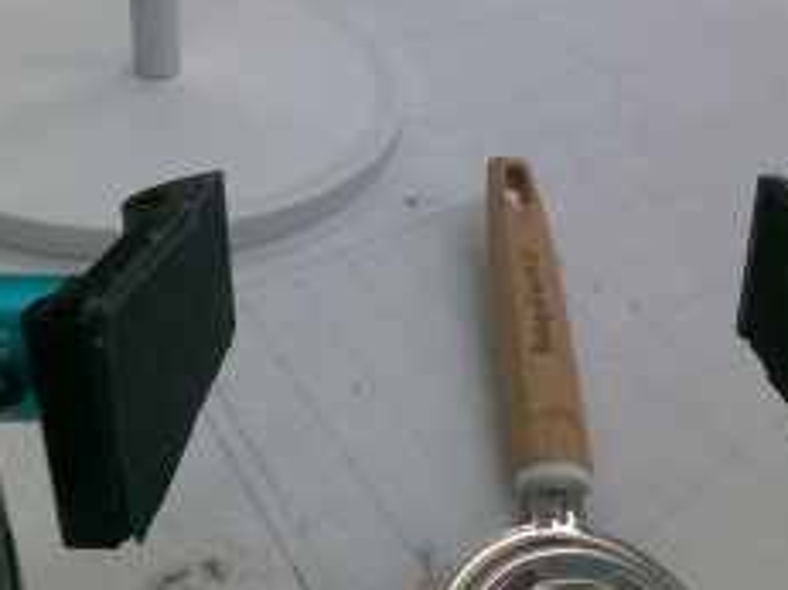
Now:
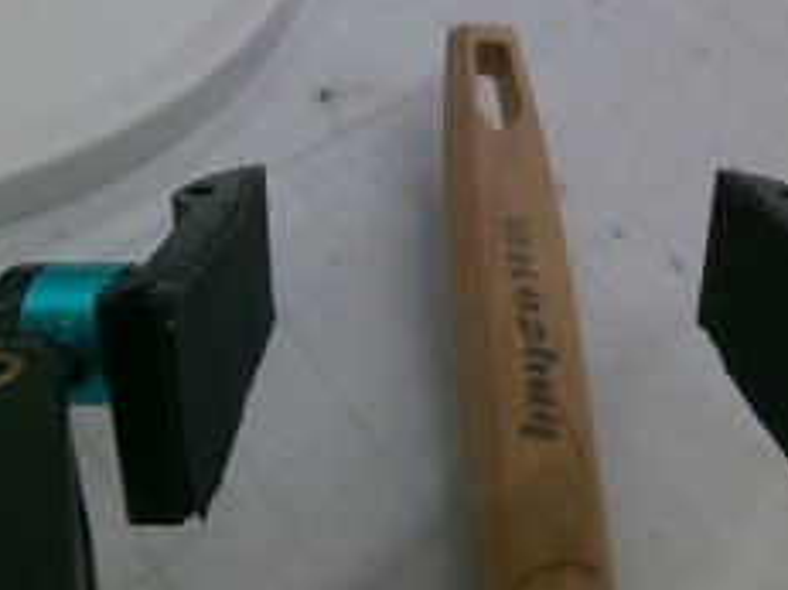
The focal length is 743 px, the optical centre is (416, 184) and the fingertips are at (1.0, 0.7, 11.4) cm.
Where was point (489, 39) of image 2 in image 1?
[513, 163]
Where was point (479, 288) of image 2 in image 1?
[508, 291]
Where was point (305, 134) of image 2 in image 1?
[399, 220]
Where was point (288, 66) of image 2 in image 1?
[388, 185]
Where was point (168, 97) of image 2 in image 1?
[321, 191]
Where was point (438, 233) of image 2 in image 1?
[483, 274]
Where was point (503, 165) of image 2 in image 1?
[522, 225]
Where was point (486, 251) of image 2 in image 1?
[512, 274]
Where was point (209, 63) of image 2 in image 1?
[345, 175]
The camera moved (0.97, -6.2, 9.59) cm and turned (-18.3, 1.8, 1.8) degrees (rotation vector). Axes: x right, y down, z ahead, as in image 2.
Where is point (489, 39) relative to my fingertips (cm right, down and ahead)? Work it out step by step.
Same point in image 1: (513, 163)
Lens distortion: small
Without the rotation = (513, 163) rotated by (18.3, -1.8, -1.8) degrees = (490, -88)
Shift in y = -88 - 39 = -127 px
Pixels from centre = -88 - 184 = -272 px
Depth = (focal length × move down - pixels from centre × move ahead) / shift = (743 × (-6.2) - (-272) × 9.59) / (-127) = (-4606.6 - (-2608.48)) / (-127) = -1998.12 / (-127) = 15.7 cm
Right of the camera = (x - centre x) × depth / focal length = (489 - 416) × 15.7 / 743 = 1.5 cm
Down from the camera = (y - centre y) × depth / focal length = (39 - 184) × 15.7 / 743 = -3.1 cm
From the fingertips = (right, down, depth) - fingertips = (1.5, -3.1, 15.7) - (1.0, 0.7, 11.4) = (0.5, -3.8, 4.3) cm
Would the fingertips close on that exact spot? no
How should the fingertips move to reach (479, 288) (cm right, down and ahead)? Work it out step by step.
Same point in image 1: (508, 291)
Lens distortion: small
Without the rotation = (508, 291) rotated by (18.3, -1.8, -1.8) degrees = (484, 49)
Shift in y = 49 - 288 = -239 px
Pixels from centre = 49 - 184 = -135 px
Depth = (focal length × move down - pixels from centre × move ahead) / shift = (743 × (-6.2) - (-135) × 9.59) / (-239) = (-4606.6 - (-1294.65)) / (-239) = -3311.95 / (-239) = 13.9 cm
Right of the camera = (x - centre x) × depth / focal length = (479 - 416) × 13.9 / 743 = 1.2 cm
Down from the camera = (y - centre y) × depth / focal length = (288 - 184) × 13.9 / 743 = 1.9 cm
From the fingertips = (right, down, depth) - fingertips = (1.2, 1.9, 13.9) - (1.0, 0.7, 11.4) = (0.2, 1.2, 2.5) cm
Would the fingertips close on that exact spot? no
